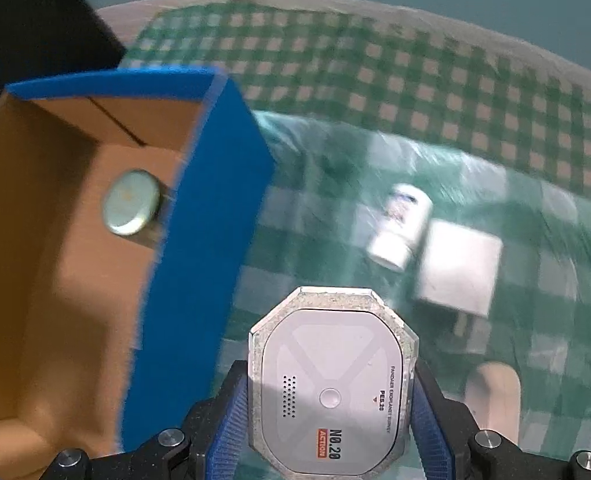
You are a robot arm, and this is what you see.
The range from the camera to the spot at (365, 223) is 23.5 cm.
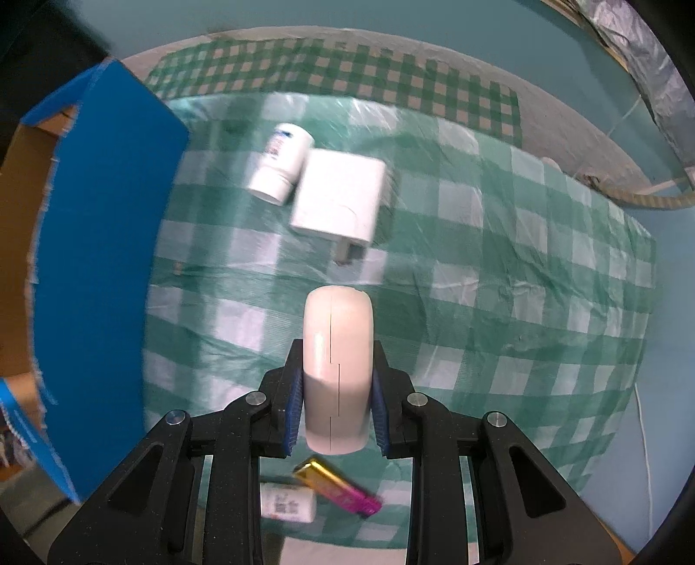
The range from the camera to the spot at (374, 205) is 14.4 cm.
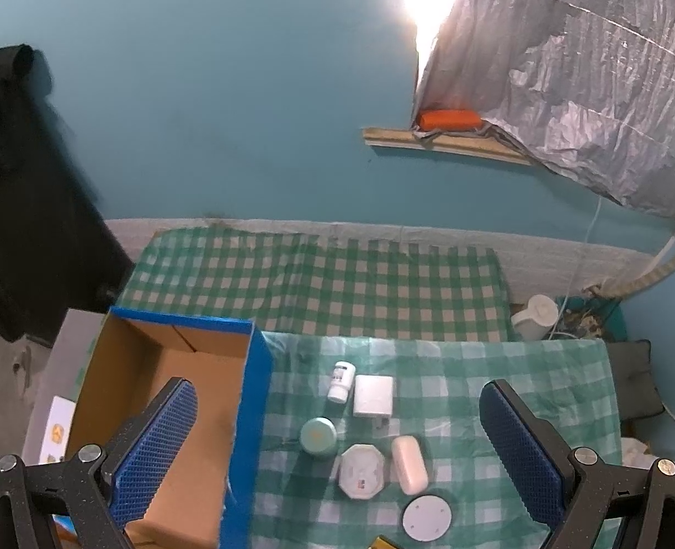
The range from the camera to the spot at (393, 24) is 52.2 cm.
